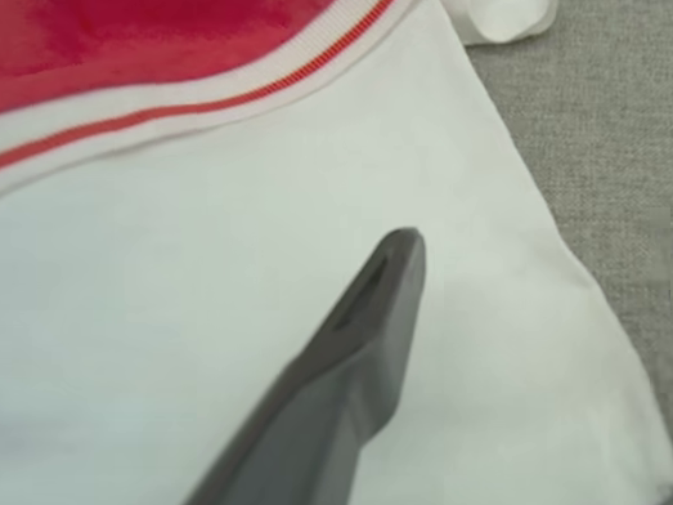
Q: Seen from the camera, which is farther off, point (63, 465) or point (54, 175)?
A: Point (54, 175).
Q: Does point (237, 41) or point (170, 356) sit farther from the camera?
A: Point (237, 41).
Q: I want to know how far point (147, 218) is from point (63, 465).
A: 4.2 cm.
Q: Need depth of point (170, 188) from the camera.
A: 13.2 cm.
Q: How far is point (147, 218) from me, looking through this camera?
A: 12.6 cm.
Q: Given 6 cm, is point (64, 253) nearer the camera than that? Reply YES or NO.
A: NO.
